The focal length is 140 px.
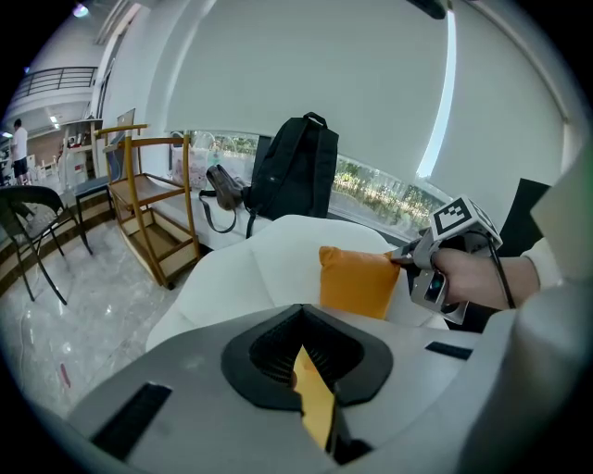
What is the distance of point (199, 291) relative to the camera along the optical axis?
0.294 m

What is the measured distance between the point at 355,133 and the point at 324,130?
0.507 ft

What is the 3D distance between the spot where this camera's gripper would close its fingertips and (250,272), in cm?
29.7

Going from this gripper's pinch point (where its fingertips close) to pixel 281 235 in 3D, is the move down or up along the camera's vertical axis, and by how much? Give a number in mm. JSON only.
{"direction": "up", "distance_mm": 57}

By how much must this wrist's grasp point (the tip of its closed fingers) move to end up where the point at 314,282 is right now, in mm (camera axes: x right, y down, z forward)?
(38, 81, 287)

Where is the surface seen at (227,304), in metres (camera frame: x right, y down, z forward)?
(-0.180, 0.170, 0.313)

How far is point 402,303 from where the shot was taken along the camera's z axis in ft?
1.207

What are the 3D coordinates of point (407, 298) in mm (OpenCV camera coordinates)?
(352, 201, 368)

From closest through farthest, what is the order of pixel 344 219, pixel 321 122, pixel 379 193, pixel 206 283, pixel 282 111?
pixel 206 283 → pixel 321 122 → pixel 282 111 → pixel 344 219 → pixel 379 193

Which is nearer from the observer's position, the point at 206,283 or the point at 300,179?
the point at 206,283

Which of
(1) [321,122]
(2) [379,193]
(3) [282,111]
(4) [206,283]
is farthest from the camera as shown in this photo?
(2) [379,193]

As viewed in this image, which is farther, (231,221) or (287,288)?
(231,221)

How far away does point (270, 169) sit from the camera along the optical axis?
0.540 metres

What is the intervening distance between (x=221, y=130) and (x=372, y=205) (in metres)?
1.132

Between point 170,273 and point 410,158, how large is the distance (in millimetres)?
1283

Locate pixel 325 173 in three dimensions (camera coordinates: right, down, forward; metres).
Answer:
(0.110, -0.261, 0.541)

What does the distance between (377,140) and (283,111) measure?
457 millimetres

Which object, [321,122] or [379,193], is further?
[379,193]

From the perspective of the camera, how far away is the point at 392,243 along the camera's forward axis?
29.33 inches

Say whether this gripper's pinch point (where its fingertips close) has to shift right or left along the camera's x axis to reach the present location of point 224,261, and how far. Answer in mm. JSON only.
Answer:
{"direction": "left", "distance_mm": 207}

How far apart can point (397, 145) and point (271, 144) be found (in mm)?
576

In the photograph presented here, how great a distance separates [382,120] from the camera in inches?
18.26

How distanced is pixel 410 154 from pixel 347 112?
1.147 ft

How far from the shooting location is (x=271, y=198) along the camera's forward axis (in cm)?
55.8

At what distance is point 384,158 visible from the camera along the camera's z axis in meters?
0.550

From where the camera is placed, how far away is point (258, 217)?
591 mm

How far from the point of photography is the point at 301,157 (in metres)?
0.541
